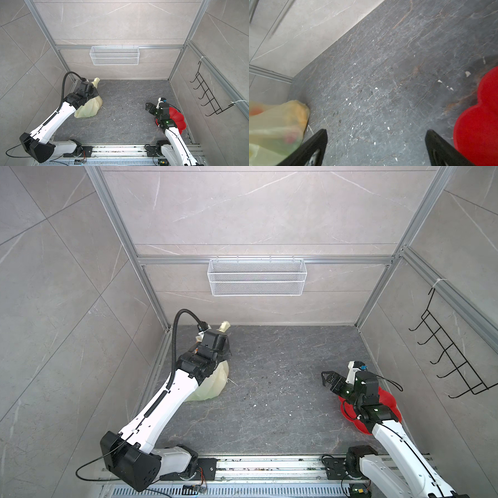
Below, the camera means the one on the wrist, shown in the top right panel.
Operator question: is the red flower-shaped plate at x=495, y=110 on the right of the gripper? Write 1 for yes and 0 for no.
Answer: 1
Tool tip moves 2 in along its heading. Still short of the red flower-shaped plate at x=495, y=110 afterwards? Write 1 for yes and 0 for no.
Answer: 0
